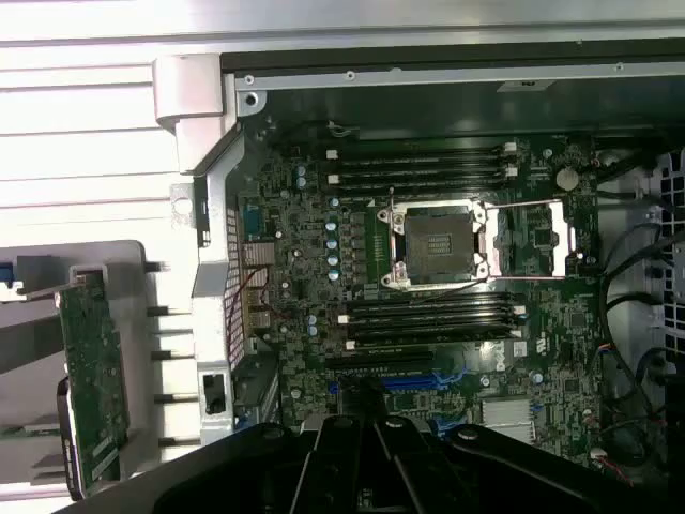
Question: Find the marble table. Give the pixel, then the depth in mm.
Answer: no marble table in view

Question: At which pixel can you see the motherboard, and how far away, in mm?
Answer: x=309, y=268, 357 millimeters

